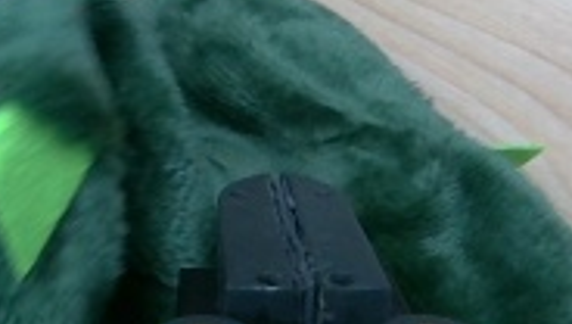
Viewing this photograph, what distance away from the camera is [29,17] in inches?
4.07

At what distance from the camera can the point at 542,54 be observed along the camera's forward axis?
21.5cm

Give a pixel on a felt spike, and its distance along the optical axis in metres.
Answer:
(10, 179), 0.090 metres

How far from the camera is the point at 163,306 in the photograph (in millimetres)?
103

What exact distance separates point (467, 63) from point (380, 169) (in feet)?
0.352

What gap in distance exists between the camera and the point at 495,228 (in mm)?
117

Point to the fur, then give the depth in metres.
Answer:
[259, 79], 0.143 metres

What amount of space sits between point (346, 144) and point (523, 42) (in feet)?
0.375

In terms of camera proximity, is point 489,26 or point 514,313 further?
point 489,26

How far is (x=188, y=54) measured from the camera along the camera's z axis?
0.157 meters

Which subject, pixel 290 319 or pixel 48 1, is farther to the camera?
pixel 48 1

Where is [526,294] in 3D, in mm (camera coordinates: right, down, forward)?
(38, 21, 111)

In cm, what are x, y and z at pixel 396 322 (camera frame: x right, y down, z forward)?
(1.2, 1.7, 7.4)

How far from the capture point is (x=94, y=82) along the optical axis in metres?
0.098

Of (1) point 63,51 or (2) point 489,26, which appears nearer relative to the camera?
(1) point 63,51

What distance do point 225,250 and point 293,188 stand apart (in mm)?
23

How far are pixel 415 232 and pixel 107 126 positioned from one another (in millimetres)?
56

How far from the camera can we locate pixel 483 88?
0.211 m

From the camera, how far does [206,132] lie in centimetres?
14.1
